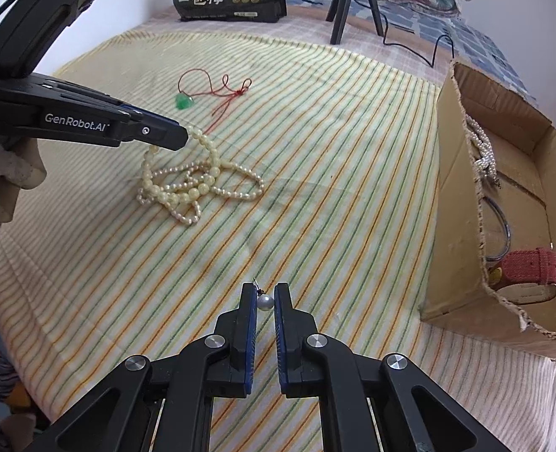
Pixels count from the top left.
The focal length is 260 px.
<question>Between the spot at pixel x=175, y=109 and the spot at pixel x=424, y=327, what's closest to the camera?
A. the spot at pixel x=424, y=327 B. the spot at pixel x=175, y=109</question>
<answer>A. the spot at pixel x=424, y=327</answer>
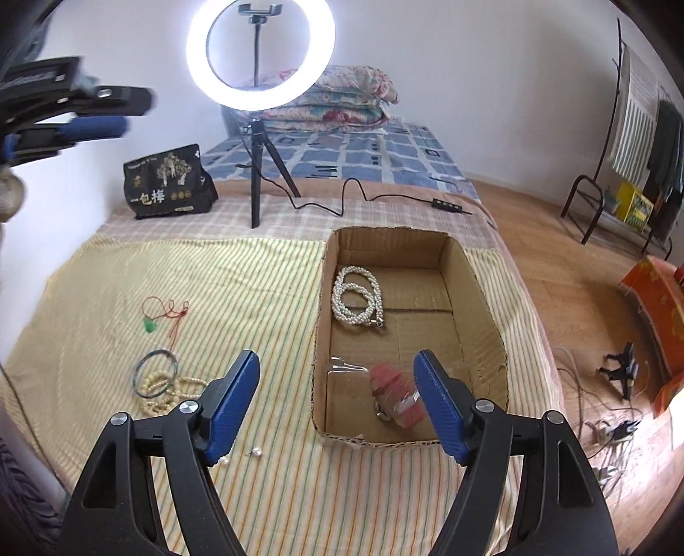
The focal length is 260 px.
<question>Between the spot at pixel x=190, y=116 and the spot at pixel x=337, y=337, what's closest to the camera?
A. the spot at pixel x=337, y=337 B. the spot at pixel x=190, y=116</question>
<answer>A. the spot at pixel x=337, y=337</answer>
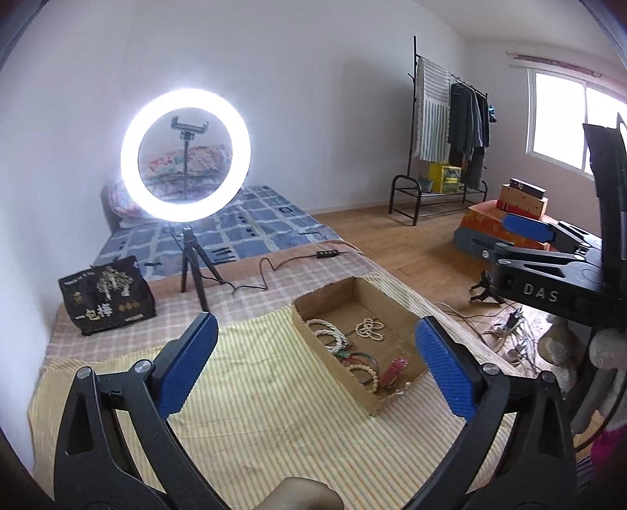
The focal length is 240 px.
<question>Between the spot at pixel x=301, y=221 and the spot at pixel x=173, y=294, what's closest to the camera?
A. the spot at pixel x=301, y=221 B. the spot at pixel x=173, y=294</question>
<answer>B. the spot at pixel x=173, y=294</answer>
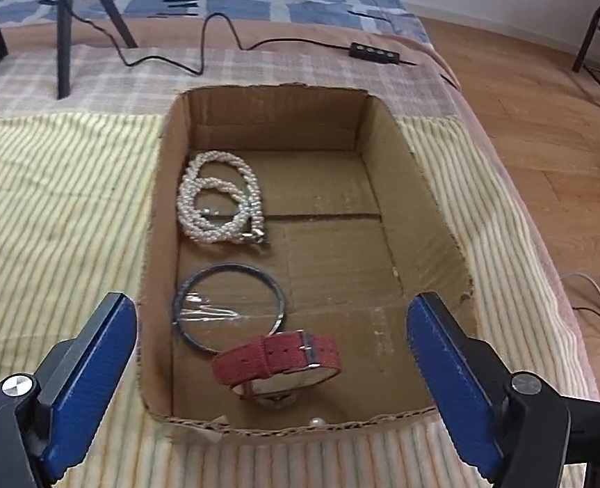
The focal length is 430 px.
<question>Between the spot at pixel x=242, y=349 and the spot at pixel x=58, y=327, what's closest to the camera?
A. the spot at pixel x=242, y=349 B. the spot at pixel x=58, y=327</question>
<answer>A. the spot at pixel x=242, y=349</answer>
